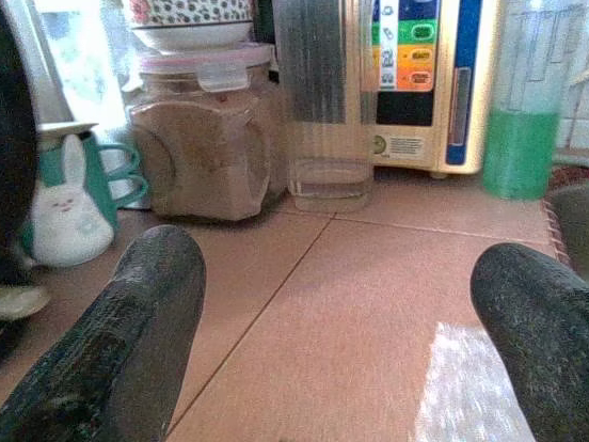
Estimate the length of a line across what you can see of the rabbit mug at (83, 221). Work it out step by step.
True span ≈ 9.7 cm
Opposite edges: (74, 265), (99, 146)
Apparent span = √((99 - 74)² + (265 - 146)²) = 122 px
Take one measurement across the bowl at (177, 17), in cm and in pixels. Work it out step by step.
True span ≈ 9.7 cm
Opposite edges: (126, 17), (252, 17)
Apparent span = 252 - 126 = 126 px
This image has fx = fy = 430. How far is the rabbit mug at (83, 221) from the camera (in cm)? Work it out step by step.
Distance from the camera = focal length · true span / apparent span = 430 · 9.7 / 122 = 34.2 cm
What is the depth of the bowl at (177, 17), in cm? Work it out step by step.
Distance from the camera = focal length · true span / apparent span = 430 · 9.7 / 126 = 33.1 cm
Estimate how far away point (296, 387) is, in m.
0.226
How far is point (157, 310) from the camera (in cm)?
7.3
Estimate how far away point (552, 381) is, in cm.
7.3
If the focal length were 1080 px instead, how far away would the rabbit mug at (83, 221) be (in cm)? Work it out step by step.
Distance from the camera = focal length · true span / apparent span = 1080 · 9.7 / 122 = 85.9 cm
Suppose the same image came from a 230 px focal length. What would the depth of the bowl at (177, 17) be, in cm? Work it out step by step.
Distance from the camera = focal length · true span / apparent span = 230 · 9.7 / 126 = 17.7 cm
